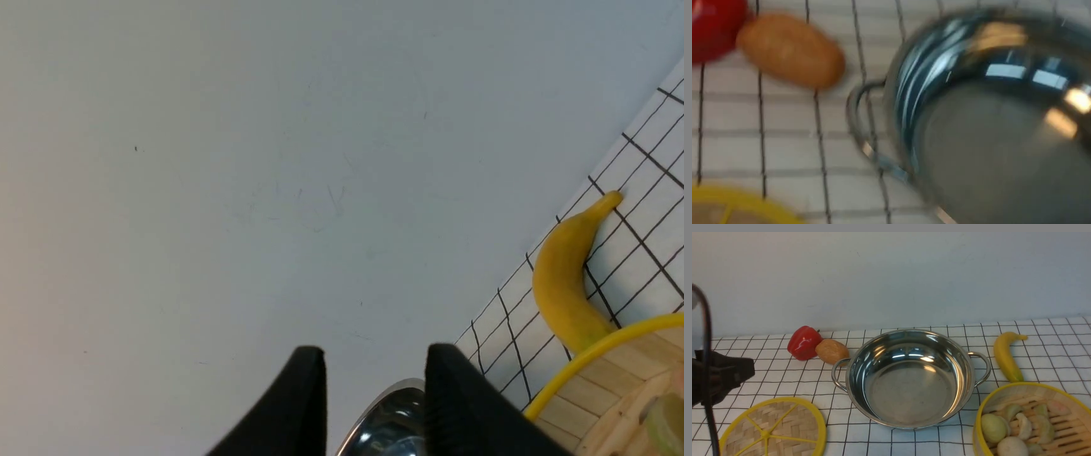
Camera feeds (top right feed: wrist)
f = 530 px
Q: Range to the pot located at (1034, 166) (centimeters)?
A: Around 46.9 cm.
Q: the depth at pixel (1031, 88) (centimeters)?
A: 51.3 cm or so.
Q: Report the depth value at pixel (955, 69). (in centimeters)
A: Around 49.1 cm.
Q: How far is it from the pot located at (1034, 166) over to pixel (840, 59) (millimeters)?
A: Straight line: 194 mm.
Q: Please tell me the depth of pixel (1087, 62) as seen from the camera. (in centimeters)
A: About 50.2 cm from the camera.
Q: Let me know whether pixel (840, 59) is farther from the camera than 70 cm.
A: No.
